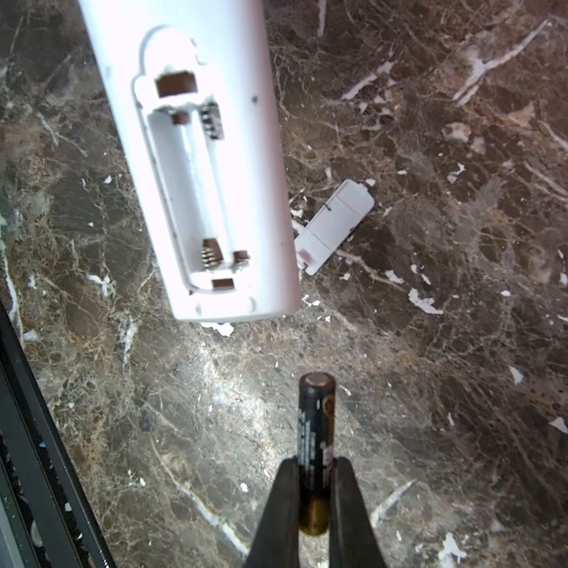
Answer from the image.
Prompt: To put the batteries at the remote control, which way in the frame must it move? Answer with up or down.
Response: up

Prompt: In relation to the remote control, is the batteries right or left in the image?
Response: right

